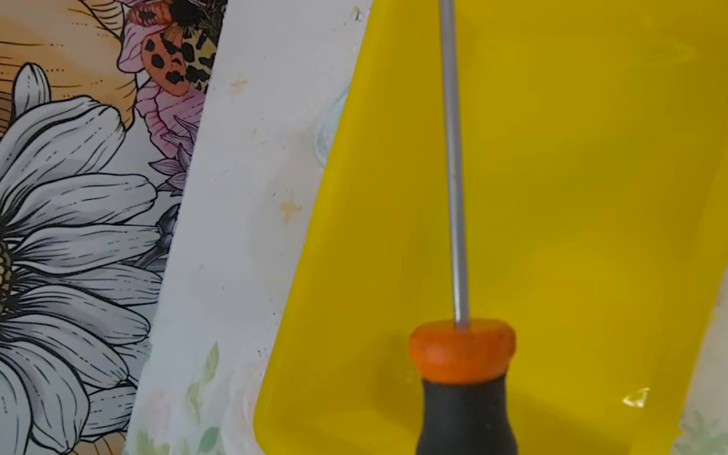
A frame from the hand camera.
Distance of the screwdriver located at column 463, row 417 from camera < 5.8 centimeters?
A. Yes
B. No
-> B. No
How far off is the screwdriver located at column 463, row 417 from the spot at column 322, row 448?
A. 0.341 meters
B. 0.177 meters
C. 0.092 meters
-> B. 0.177 meters
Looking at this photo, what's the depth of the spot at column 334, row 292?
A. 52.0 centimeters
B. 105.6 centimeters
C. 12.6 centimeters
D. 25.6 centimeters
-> D. 25.6 centimeters
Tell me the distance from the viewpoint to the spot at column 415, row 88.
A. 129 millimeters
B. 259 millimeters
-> B. 259 millimeters
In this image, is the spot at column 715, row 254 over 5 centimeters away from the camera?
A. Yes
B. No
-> A. Yes
